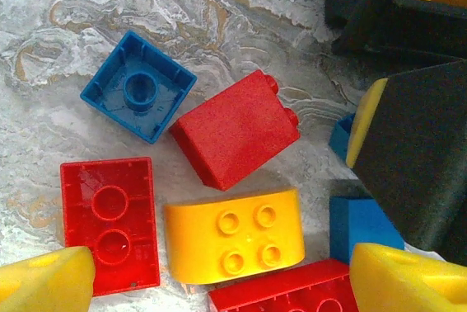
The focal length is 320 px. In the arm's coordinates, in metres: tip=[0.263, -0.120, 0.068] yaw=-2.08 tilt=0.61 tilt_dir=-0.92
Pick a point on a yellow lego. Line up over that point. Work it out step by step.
Yellow lego: at (226, 239)
Spot straight below the gripper: (195, 239)
Error right in the picture ≈ 0.013 m
Error up in the picture ≈ 0.000 m
Picture right, in the arm's axes = (cos(yaw), sin(yaw)) = (cos(-2.08), sin(-2.08)) = (-0.487, -0.873)
Picture up, in the arm's axes = (-sin(yaw), cos(yaw)) = (0.873, -0.487)
Move = error right × picture right + error up × picture up = 0.013 × (-0.487, -0.873) + 0.000 × (0.873, -0.487) = (-0.006, -0.011) m
Goal = tip + move = (0.263, -0.120) + (-0.006, -0.011) = (0.257, -0.131) m
Distance to move = √((-0.006)² + (-0.011)²) = 0.013 m
Lined up before moving (within 0.02 m)? 0.013 < 0.02, so yes
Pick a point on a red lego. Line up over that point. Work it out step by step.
Red lego: at (106, 194)
Spot straight below the gripper: (195, 239)
Error right in the picture ≈ -0.034 m
Error up in the picture ≈ 0.019 m
Picture right, in the arm's axes = (cos(yaw), sin(yaw)) = (cos(-2.08), sin(-2.08)) = (-0.487, -0.873)
Picture up, in the arm's axes = (-sin(yaw), cos(yaw)) = (0.873, -0.487)
Move = error right × picture right + error up × picture up = -0.034 × (-0.487, -0.873) + 0.019 × (0.873, -0.487) = (0.033, 0.020) m
Goal = tip + move = (0.263, -0.120) + (0.033, 0.020) = (0.296, -0.100) m
Distance to move = √(0.033² + 0.020²) = 0.039 m
Lined up before moving (within 0.02 m)? 0.039 ≥ 0.02, so no
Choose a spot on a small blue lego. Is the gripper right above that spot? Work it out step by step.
Small blue lego: at (139, 87)
Spot straight below the gripper: (195, 239)
Error right in the picture ≈ -0.022 m
Error up in the picture ≈ 0.061 m
Picture right, in the arm's axes = (cos(yaw), sin(yaw)) = (cos(-2.08), sin(-2.08)) = (-0.487, -0.873)
Picture up, in the arm's axes = (-sin(yaw), cos(yaw)) = (0.873, -0.487)
Move = error right × picture right + error up × picture up = -0.022 × (-0.487, -0.873) + 0.061 × (0.873, -0.487) = (0.064, -0.011) m
Goal = tip + move = (0.263, -0.120) + (0.064, -0.011) = (0.327, -0.131) m
Distance to move = √(0.064² + (-0.011)²) = 0.065 m
Lined up (within 0.02 m)? 0.065 ≥ 0.02, so no
